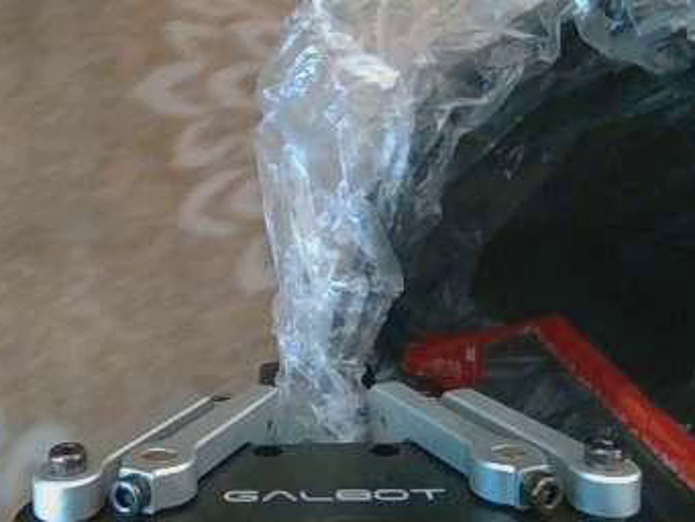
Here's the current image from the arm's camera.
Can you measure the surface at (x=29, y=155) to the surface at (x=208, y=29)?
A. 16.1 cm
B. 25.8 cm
A. 16.1 cm

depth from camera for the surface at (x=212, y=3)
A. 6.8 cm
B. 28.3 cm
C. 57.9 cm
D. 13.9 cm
C. 57.9 cm

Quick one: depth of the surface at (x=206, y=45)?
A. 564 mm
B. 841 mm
A. 564 mm

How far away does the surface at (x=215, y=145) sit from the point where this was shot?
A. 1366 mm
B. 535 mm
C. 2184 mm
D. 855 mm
B. 535 mm

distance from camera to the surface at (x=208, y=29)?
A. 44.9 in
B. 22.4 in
B. 22.4 in

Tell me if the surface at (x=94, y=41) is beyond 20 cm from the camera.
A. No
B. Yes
B. Yes

